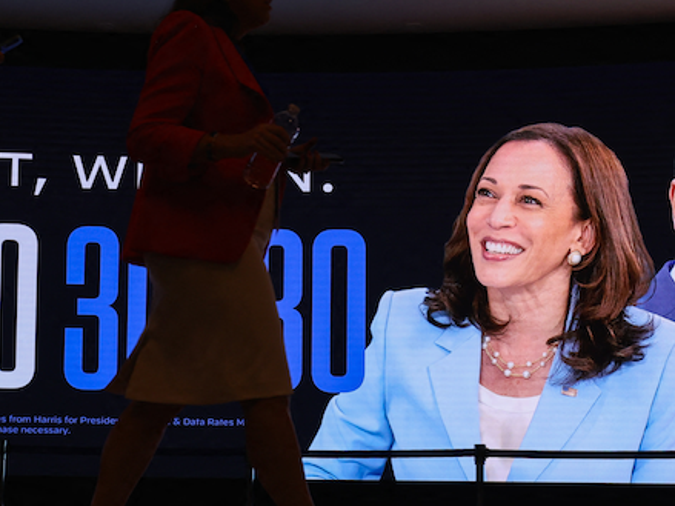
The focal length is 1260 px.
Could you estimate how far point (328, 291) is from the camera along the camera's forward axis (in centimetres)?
836

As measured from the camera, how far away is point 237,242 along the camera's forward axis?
103 inches

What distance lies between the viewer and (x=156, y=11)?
8.74m

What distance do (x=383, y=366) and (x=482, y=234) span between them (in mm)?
1097

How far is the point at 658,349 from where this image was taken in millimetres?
8026

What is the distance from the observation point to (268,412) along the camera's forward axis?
2581 mm

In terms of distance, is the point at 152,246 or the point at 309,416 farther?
the point at 309,416

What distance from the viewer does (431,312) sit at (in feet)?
27.2

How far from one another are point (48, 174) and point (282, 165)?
5.98m

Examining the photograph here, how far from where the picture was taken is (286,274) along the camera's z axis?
836 cm

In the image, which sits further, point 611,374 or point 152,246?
point 611,374

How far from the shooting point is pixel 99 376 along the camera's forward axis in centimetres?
826

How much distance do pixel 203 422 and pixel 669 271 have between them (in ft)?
10.3

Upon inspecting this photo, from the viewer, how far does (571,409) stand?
797 cm

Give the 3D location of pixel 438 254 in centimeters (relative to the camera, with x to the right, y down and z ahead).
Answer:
(67, 1, 841)

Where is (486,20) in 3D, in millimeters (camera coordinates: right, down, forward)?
(1046, -1628, 8967)

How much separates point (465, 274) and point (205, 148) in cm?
593

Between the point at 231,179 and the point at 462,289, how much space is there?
19.0 feet

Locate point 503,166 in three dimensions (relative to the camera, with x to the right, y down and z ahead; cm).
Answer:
(111, -57, 849)

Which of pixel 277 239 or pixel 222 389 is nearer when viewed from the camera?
pixel 222 389

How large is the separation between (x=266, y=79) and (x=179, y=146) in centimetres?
634
